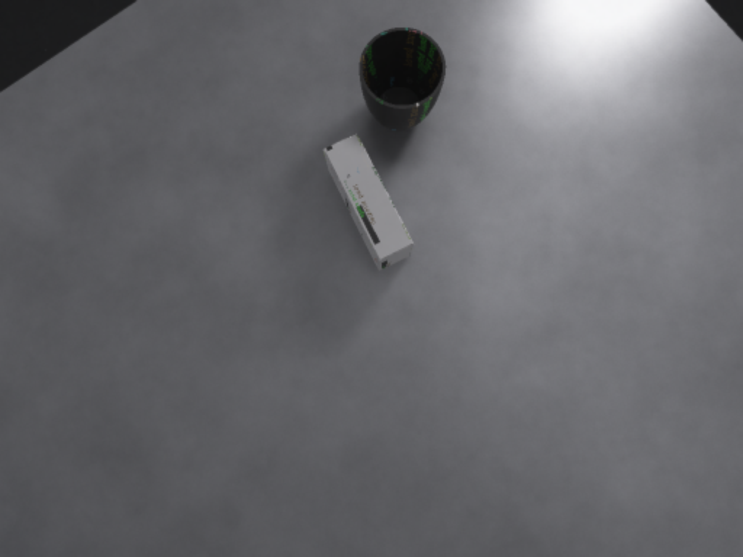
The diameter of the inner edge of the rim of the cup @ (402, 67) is 0.05 metres.
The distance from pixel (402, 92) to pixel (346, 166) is 0.09 metres.
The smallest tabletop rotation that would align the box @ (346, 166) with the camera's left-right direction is 64°.
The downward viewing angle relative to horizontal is 82°.
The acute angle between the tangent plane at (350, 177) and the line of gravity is 90°.
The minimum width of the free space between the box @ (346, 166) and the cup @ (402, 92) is 0.02 metres.
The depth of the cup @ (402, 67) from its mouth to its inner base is 0.05 metres.
